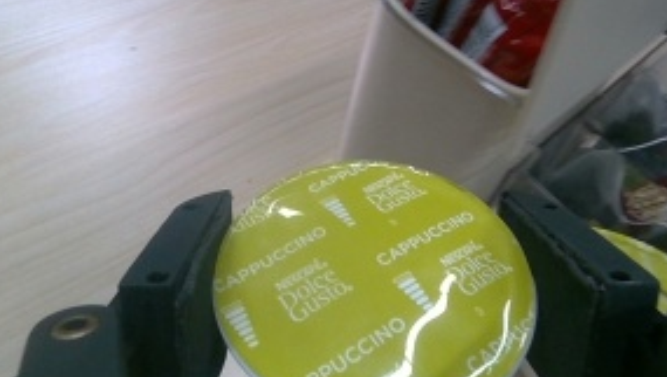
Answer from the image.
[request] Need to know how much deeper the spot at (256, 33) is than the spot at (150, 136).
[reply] approx. 9.3 centimeters
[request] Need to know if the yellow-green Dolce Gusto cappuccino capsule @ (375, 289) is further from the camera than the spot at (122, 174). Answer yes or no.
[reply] no
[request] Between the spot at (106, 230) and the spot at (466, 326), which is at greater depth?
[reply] the spot at (106, 230)
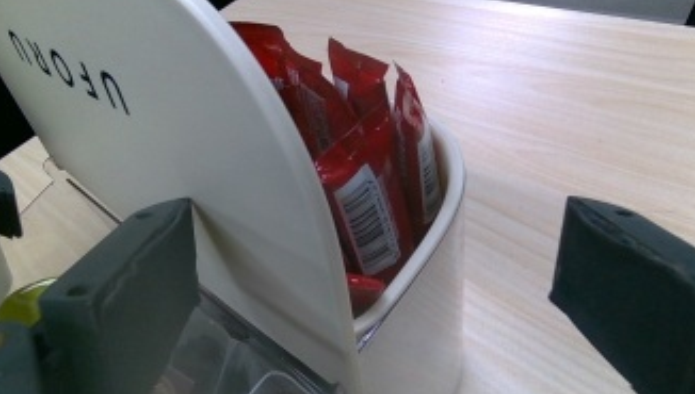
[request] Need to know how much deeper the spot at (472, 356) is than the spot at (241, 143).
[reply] approx. 15.5 centimeters
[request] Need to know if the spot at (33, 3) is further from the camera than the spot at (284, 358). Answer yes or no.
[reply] no
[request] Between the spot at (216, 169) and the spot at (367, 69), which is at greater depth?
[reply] the spot at (367, 69)
